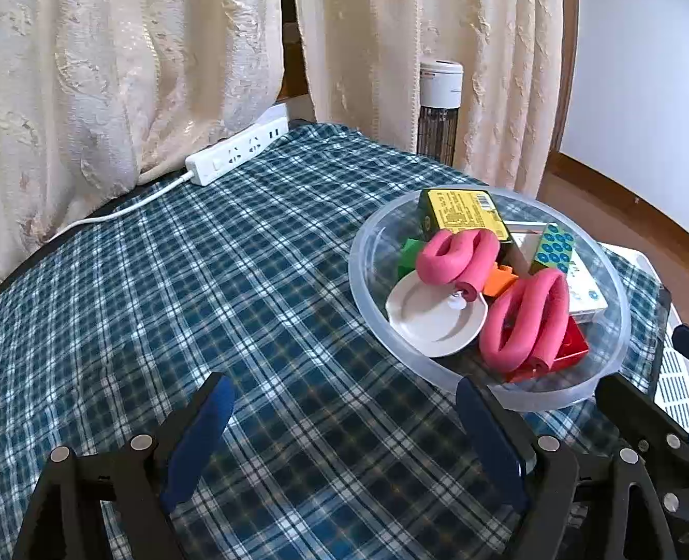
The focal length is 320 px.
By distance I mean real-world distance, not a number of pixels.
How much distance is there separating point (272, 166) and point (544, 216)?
34.6 centimetres

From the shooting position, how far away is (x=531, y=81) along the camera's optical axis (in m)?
0.856

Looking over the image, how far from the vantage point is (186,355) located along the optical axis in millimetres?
210

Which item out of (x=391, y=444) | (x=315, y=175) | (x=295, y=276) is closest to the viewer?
(x=391, y=444)

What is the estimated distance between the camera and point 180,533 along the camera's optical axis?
12.0 centimetres

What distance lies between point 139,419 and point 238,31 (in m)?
0.428

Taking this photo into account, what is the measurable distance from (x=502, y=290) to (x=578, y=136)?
248.2 cm

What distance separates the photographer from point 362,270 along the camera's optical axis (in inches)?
8.52

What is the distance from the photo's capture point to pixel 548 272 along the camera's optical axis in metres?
0.178

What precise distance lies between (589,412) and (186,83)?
620 millimetres

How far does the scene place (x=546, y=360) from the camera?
0.147m

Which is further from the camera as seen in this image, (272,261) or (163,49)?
(163,49)

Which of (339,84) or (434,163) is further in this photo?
(339,84)

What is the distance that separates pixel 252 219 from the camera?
32.6 cm

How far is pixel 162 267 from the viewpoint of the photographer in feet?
0.935

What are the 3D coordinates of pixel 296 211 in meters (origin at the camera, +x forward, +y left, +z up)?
(0.329, 0.051, 0.073)

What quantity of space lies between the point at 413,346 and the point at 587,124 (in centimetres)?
253.5

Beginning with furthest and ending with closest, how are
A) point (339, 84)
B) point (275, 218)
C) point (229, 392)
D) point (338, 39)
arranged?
point (339, 84)
point (338, 39)
point (275, 218)
point (229, 392)

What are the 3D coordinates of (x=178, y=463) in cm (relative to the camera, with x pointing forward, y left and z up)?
(6.3, 4.2, -4.6)

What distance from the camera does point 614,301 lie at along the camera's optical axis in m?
0.184

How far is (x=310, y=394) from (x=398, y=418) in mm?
55

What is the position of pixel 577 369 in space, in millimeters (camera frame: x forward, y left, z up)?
(176, -167, -62)

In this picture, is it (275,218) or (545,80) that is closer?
(275,218)
